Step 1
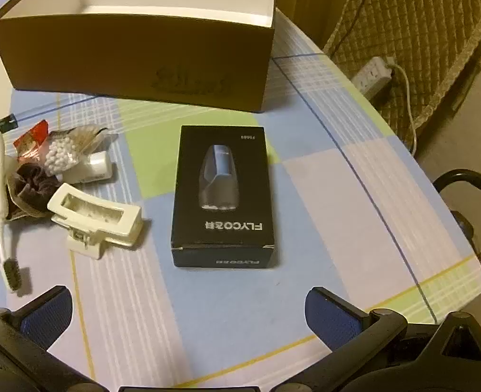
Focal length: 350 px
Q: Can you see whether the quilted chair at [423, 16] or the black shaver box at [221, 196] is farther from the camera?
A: quilted chair
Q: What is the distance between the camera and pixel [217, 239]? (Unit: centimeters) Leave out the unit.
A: 26.4
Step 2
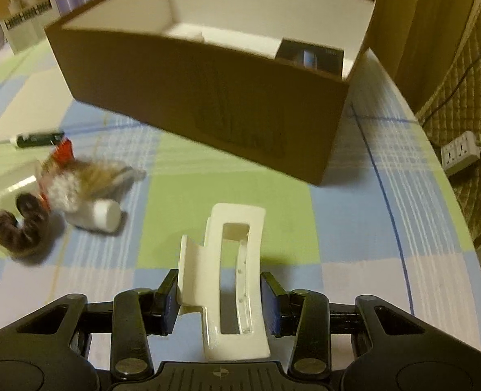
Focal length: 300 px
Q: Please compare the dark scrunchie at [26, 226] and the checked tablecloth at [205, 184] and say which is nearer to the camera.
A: dark scrunchie
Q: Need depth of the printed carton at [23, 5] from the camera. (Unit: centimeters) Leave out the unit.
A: 40.3
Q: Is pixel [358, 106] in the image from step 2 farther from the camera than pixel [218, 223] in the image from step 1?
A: yep
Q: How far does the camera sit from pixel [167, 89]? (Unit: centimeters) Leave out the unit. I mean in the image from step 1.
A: 37.7
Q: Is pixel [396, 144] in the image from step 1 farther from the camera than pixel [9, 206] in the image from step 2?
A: yep
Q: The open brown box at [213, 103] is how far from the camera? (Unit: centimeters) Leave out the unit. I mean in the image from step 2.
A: 24.8
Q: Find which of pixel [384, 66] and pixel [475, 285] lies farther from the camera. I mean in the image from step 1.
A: pixel [384, 66]
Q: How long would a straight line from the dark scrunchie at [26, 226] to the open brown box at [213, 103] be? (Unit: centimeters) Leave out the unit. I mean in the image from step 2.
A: 19.2
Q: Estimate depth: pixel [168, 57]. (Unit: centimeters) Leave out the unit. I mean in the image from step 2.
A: 22.7
